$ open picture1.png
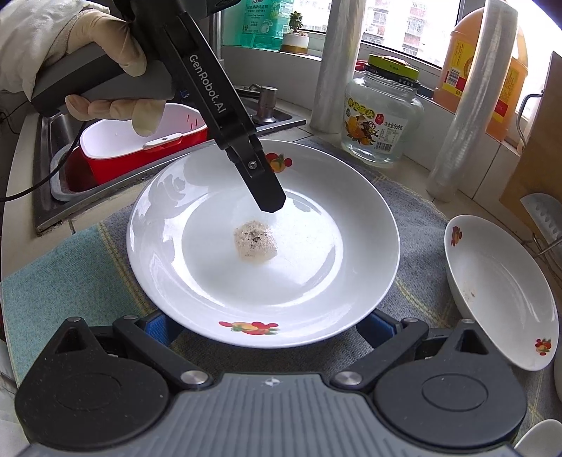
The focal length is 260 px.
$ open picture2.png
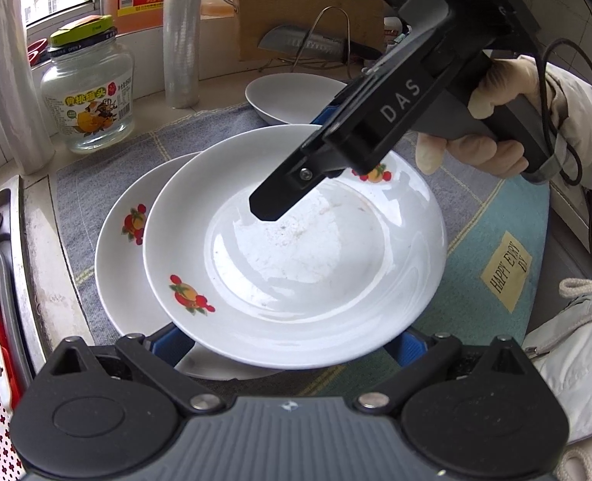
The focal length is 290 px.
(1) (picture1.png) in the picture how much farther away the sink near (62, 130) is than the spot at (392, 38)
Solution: 11.8 centimetres
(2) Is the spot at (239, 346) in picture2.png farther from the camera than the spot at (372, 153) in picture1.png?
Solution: No
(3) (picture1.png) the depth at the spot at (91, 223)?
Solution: 21.1 centimetres
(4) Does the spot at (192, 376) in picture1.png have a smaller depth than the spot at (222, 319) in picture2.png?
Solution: Yes
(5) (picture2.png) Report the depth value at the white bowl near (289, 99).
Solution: 36.8 centimetres
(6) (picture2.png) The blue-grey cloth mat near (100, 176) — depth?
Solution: 22.9 centimetres
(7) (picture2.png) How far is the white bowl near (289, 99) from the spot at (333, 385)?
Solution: 35.7 centimetres
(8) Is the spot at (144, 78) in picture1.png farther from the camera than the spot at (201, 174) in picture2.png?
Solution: No
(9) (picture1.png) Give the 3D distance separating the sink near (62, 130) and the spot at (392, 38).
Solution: 87.4 centimetres
